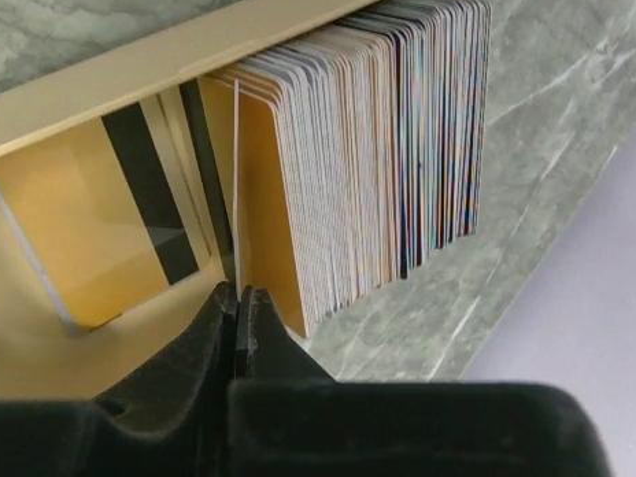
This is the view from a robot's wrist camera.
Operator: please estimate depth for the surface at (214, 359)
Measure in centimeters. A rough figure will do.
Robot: About 10 cm.
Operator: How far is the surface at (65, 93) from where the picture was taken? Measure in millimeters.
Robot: Depth: 146 mm.
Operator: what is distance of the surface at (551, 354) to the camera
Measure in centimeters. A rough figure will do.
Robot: The surface at (551, 354) sits about 44 cm away.
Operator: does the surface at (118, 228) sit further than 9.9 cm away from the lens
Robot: Yes.
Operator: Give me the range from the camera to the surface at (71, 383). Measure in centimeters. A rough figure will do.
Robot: 20 cm, roughly.
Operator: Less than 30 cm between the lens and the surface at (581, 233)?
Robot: No.
